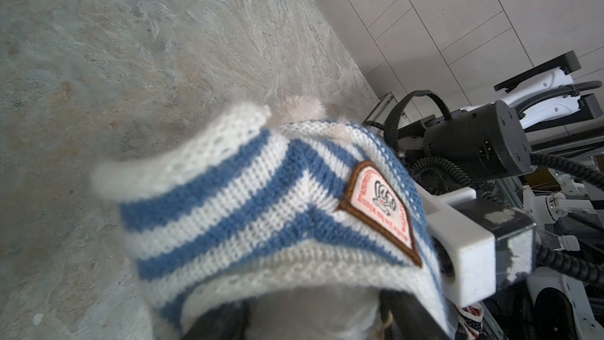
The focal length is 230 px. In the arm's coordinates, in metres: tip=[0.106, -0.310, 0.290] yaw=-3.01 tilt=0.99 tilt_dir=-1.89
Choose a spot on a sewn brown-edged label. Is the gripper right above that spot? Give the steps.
Sewn brown-edged label: at (371, 200)
Where the gripper would land: (312, 281)
Gap right in the image ≈ 0.001 m
Gap up in the image ≈ 0.026 m
Image right, in the arm's axes = (cos(yaw), sin(yaw)) = (cos(-3.01), sin(-3.01)) = (-0.991, -0.131)
Image up, in the arm's axes = (-sin(yaw), cos(yaw)) = (0.131, -0.991)
Move = gap right × image right + gap up × image up = 0.001 × (-0.991, -0.131) + 0.026 × (0.131, -0.991) = (0.002, -0.026) m
New position = tip + move = (0.106, -0.310) + (0.002, -0.026) = (0.108, -0.336) m
Distance to move = √(0.002² + (-0.026)²) = 0.026 m
Lined up (within 0.02 m)? 0.026 ≥ 0.02, so no
